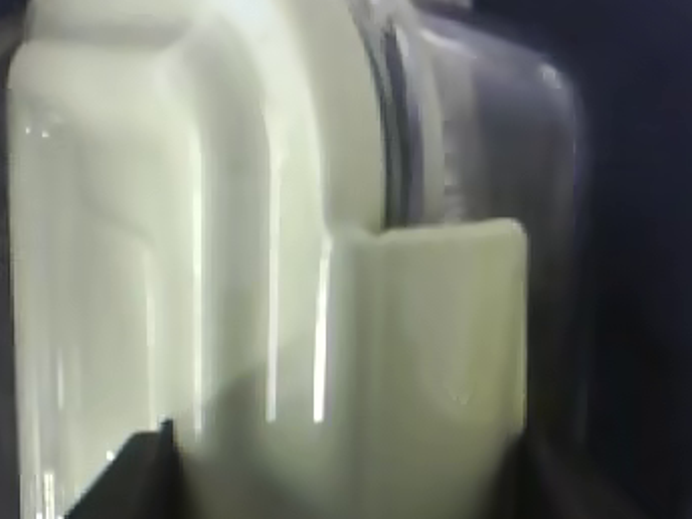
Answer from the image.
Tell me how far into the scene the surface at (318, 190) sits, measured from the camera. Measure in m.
0.093
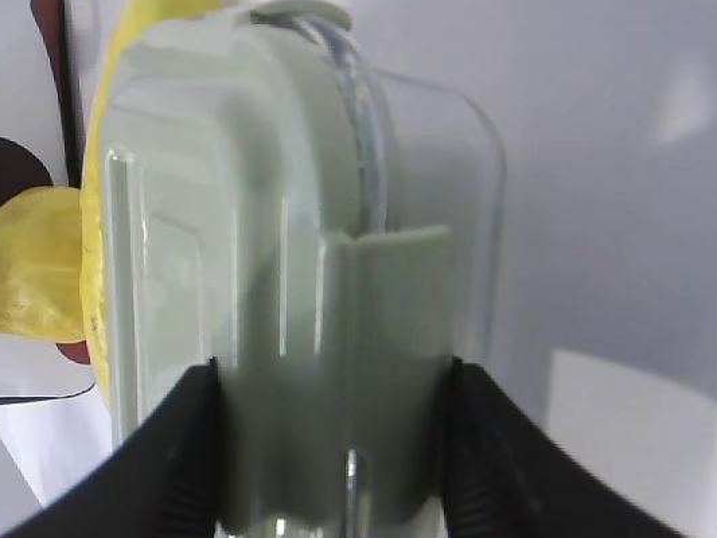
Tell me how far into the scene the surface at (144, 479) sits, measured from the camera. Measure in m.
0.079
